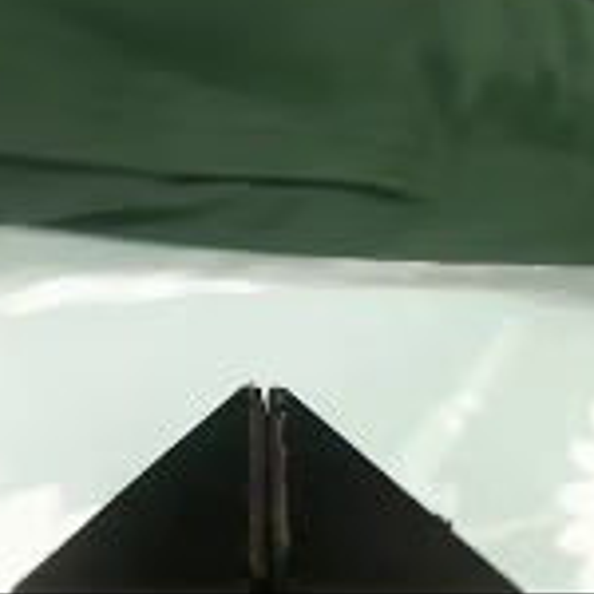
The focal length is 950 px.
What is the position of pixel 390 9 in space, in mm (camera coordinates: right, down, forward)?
(31, -97, 319)

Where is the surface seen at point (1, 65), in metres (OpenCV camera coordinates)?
(-0.080, -0.063, 0.254)

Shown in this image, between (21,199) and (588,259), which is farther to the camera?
(588,259)

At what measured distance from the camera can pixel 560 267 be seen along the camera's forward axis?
38.7 centimetres

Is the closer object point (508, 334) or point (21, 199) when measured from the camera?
point (21, 199)

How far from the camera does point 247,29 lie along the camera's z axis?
291mm

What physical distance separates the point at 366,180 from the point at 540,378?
0.416ft

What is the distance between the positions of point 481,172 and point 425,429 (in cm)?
9.8

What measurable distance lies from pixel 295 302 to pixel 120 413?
2.72 inches

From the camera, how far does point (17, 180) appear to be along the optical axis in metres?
0.260

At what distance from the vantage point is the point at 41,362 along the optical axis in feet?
0.892

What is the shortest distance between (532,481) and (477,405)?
0.049 m

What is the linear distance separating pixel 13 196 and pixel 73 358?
0.050 metres

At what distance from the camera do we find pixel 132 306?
28.5cm

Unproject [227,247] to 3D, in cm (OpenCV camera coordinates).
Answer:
(-2.2, -1.6, 30.0)

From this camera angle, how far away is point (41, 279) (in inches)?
10.58

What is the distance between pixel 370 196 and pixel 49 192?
0.361ft

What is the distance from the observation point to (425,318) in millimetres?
351

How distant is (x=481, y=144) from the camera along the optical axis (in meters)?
0.348

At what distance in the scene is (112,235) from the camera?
279 mm
